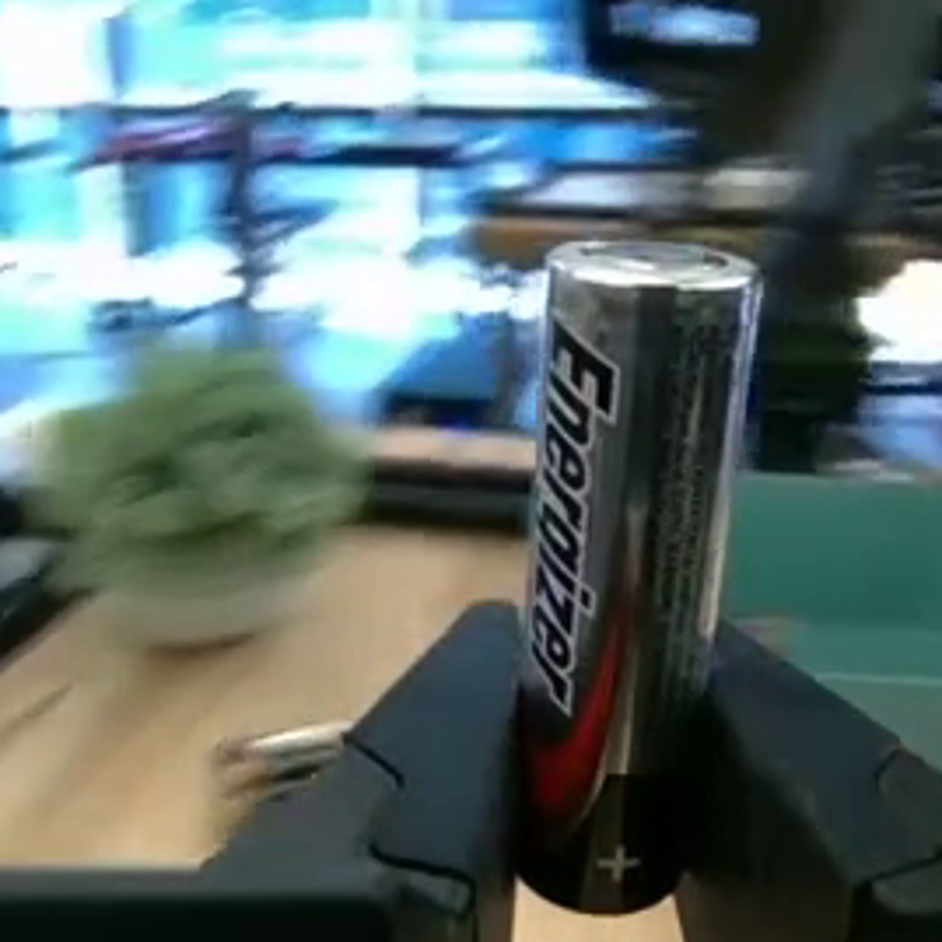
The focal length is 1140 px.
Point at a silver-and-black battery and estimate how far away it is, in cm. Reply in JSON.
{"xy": [656, 299], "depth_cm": 6.9}
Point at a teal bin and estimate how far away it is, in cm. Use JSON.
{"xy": [905, 579], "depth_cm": 54.9}
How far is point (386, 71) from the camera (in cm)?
368.9
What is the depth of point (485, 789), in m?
0.069
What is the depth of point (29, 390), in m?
3.800
